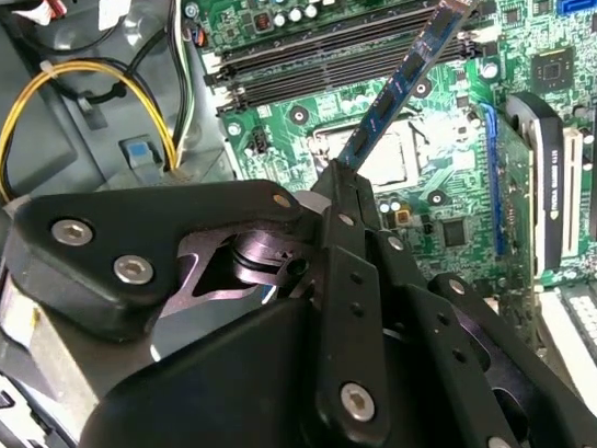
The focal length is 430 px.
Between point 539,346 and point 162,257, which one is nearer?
point 162,257

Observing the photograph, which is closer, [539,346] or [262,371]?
[262,371]

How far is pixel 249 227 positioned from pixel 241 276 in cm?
1.6

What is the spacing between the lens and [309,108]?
10.52 inches

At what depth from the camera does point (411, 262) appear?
0.394 ft

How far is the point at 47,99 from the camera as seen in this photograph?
28.6 centimetres

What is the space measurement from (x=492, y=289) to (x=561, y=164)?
0.143 meters

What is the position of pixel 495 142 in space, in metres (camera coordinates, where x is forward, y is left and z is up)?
(0.250, -0.116, 0.048)

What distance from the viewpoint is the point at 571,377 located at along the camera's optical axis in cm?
24.8

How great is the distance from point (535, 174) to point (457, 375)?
0.154 meters

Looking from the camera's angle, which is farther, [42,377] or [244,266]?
[244,266]

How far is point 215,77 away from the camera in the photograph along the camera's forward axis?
0.809ft

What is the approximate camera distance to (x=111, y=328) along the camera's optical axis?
2.71 inches

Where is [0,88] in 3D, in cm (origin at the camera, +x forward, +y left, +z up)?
(24.8, 16.9, 7.7)

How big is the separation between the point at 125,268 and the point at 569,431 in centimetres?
8.6

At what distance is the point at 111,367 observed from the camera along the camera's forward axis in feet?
0.221

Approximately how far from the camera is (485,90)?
0.808 feet

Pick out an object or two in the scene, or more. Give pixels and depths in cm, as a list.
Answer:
- graphics card (554, 177): 19.6 cm
- green motherboard (509, 232): 25.4 cm
